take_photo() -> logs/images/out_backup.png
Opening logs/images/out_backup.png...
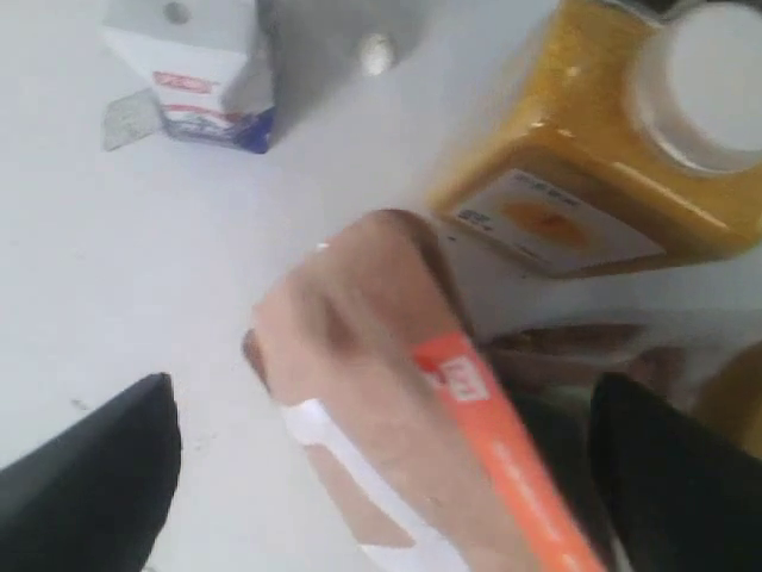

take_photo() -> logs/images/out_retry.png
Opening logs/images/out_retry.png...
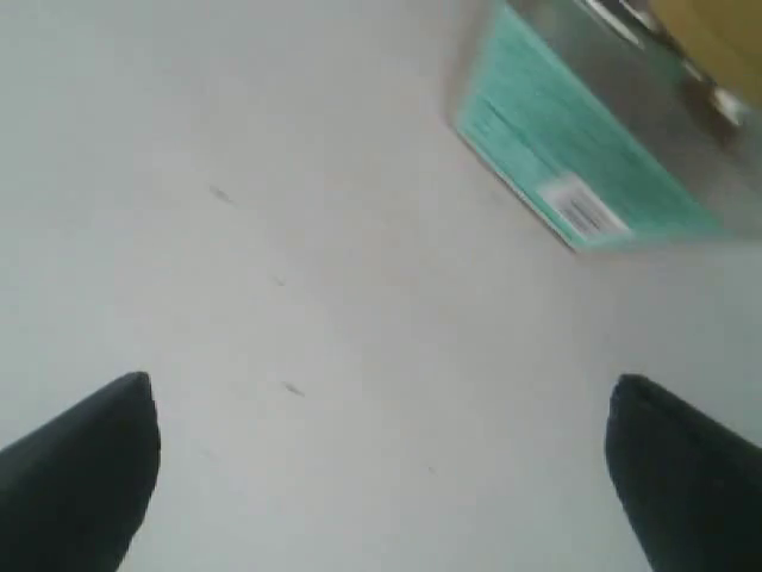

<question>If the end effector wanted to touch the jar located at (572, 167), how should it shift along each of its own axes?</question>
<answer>right: 2.1 inches, up: 1.5 inches, forward: 2.6 inches</answer>
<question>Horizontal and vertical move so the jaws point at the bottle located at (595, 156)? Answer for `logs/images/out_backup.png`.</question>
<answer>right: 2.4 inches, up: 1.6 inches</answer>
